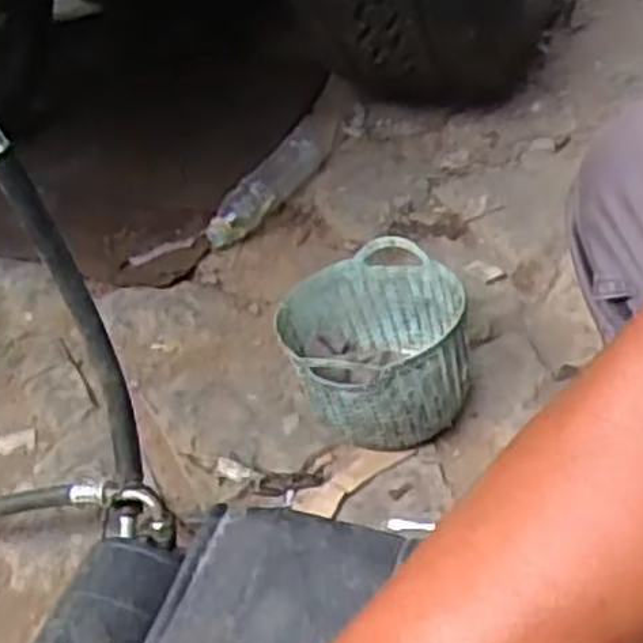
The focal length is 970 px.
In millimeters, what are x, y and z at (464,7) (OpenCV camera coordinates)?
(160, -351, 1090)

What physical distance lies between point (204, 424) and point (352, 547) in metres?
0.357

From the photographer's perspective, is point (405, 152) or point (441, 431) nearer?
point (441, 431)

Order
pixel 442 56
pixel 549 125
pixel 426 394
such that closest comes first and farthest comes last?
pixel 426 394 < pixel 442 56 < pixel 549 125

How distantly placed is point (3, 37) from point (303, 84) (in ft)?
1.454

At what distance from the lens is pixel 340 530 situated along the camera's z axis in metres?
0.696

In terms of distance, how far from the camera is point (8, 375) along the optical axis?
3.649ft

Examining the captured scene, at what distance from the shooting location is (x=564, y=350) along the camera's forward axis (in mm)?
1028

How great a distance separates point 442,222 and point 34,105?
645 millimetres

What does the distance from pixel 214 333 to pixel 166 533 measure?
0.358 metres

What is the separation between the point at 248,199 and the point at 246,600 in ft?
2.148

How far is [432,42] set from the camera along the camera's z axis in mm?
1101

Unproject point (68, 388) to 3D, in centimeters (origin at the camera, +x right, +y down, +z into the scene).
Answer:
(-27.2, 7.2, 106.2)

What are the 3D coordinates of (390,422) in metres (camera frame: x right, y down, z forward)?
(0.065, 0.094, 0.907)

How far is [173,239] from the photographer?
123.9 centimetres

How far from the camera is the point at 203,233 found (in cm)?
121.8

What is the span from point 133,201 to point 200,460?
45.3cm

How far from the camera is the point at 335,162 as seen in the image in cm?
132.0

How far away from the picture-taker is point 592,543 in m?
0.236

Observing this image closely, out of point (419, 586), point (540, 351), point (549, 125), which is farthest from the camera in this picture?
point (549, 125)

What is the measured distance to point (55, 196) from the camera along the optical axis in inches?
49.56

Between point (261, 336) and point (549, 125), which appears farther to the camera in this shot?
point (549, 125)

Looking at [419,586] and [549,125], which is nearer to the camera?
[419,586]
